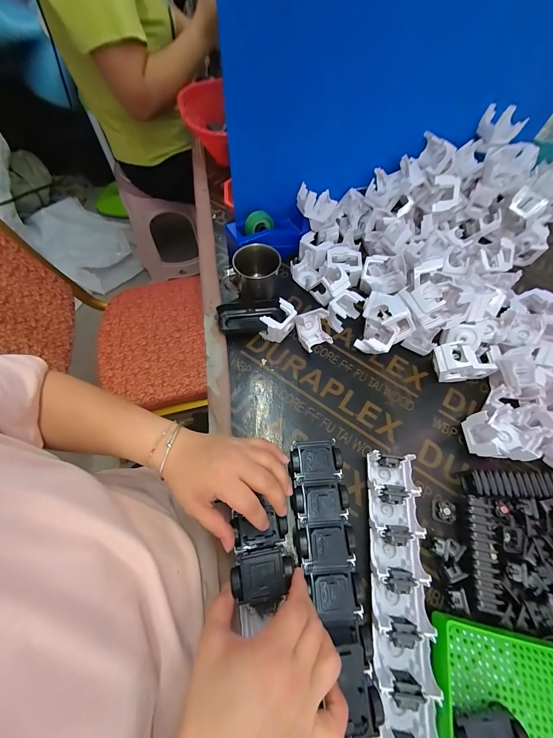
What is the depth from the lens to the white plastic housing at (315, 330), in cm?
43.7
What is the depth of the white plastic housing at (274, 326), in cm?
44.6
